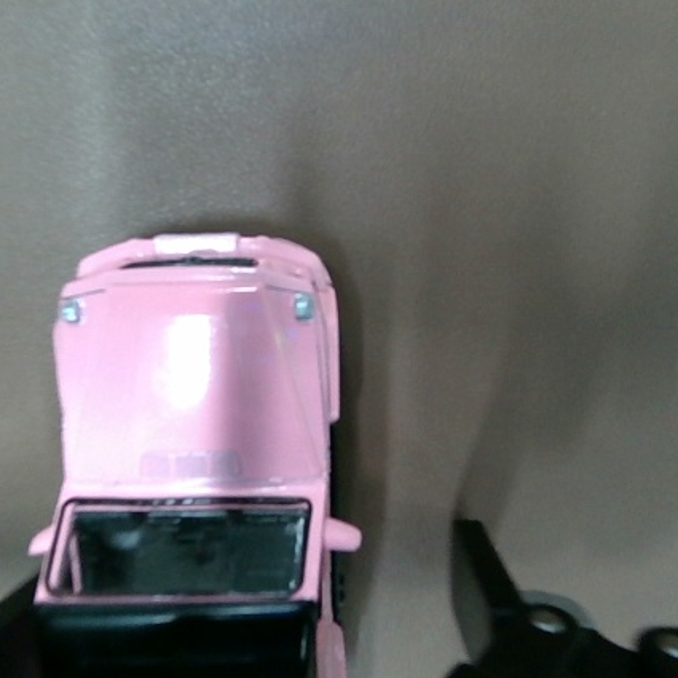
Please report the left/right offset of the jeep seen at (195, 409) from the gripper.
Left: 0.5in
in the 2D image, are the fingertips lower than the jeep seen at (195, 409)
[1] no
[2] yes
[2] yes
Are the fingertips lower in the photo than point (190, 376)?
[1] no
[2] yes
[2] yes
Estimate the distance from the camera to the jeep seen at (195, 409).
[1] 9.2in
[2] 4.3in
[2] 4.3in
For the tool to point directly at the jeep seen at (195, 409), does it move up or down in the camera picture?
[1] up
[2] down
[1] up
